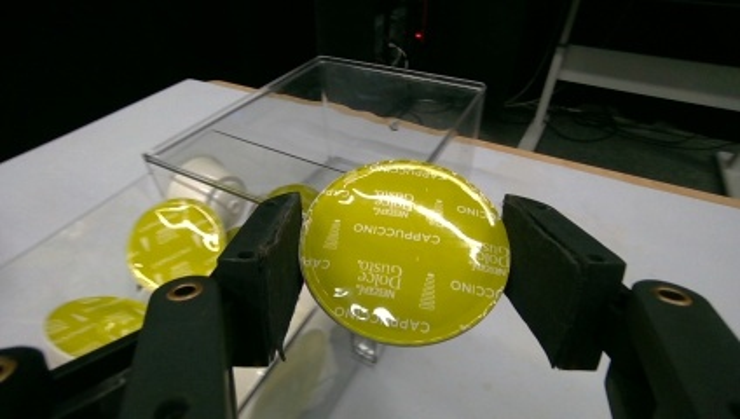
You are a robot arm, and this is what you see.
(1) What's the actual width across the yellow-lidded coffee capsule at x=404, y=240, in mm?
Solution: About 51 millimetres
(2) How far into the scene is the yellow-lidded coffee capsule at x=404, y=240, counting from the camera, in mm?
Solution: About 93 millimetres
